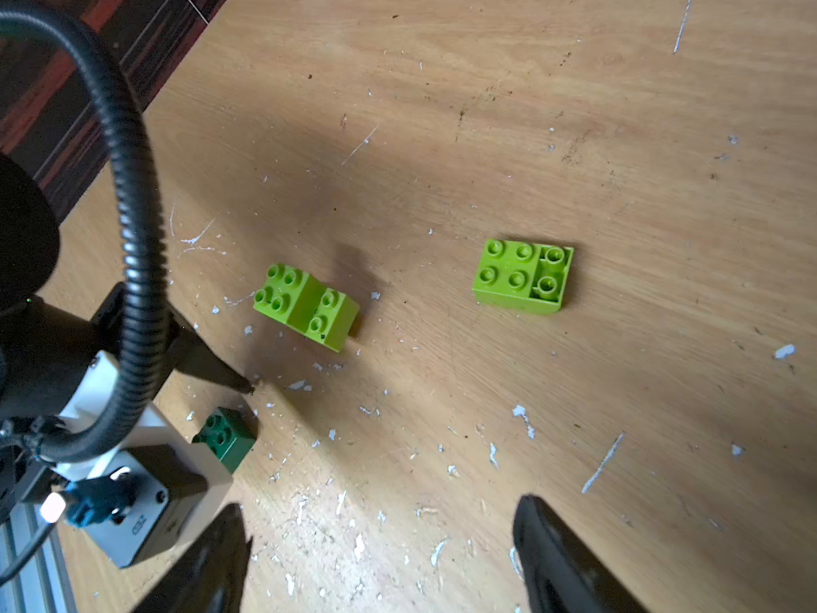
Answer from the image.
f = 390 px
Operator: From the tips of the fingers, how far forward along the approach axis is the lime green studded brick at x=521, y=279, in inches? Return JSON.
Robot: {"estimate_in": 5.1}
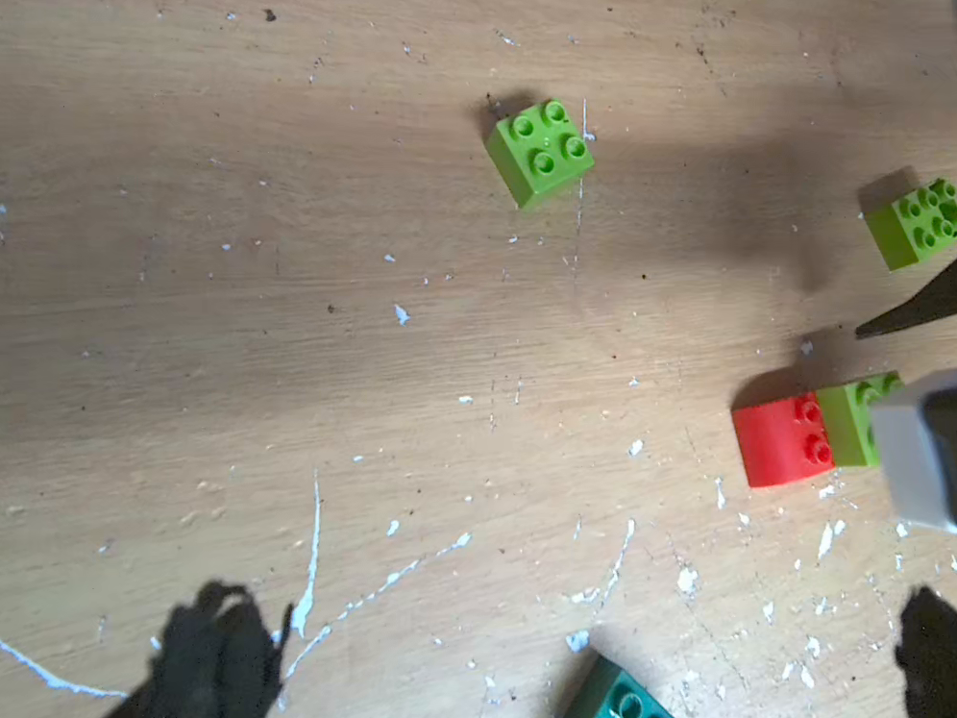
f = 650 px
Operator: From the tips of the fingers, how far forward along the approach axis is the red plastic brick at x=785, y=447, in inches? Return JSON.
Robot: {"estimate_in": 5.9}
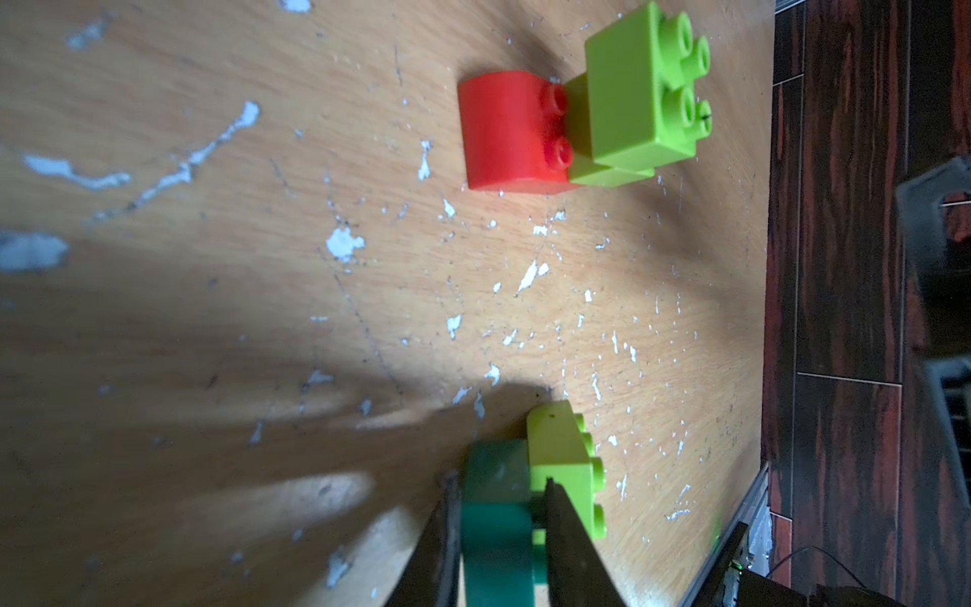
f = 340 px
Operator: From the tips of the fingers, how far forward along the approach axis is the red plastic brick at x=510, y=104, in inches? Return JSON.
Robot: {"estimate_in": 2.4}
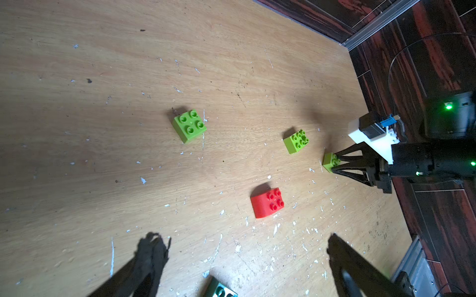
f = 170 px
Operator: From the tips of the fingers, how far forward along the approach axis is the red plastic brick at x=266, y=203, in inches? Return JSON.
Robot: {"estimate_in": 5.2}
